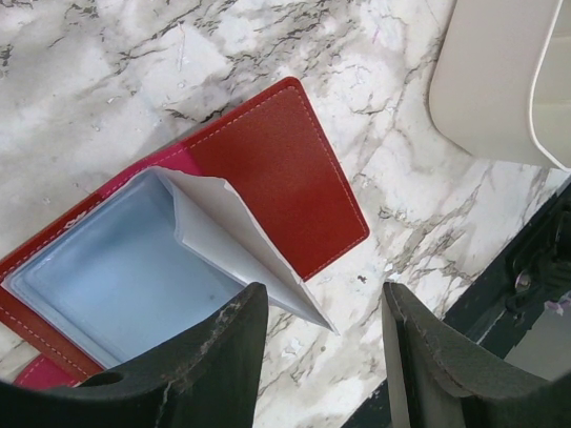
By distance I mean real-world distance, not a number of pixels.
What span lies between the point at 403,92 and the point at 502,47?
6.5 cm

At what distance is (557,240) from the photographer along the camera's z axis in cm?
43.4

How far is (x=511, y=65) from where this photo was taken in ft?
0.83

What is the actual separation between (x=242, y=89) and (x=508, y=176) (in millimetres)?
272

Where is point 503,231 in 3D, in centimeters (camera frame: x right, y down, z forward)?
(20.4, 1.6, 40.2)

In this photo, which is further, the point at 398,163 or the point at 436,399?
the point at 398,163

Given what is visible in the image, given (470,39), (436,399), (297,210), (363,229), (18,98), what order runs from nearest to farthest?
(436,399) < (18,98) < (297,210) < (363,229) < (470,39)

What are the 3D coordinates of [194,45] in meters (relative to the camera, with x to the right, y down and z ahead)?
(-0.040, -0.075, 0.216)

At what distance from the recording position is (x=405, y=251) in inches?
12.85

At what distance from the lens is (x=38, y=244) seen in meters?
0.19

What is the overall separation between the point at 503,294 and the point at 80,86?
0.39 m

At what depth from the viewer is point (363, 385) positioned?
327 mm

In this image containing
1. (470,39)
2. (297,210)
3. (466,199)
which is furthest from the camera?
(466,199)

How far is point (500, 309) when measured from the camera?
42.1 cm

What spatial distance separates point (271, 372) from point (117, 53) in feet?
0.62

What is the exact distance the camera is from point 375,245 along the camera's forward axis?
12.10 inches

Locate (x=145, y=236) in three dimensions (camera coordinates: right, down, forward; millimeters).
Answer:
(-60, 10, 209)

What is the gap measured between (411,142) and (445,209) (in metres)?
0.07

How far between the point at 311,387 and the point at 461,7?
272 mm

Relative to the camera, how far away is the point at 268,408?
28.0 cm

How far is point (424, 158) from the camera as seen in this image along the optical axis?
12.54 inches

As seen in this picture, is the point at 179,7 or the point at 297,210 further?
the point at 297,210

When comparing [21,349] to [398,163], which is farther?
[398,163]
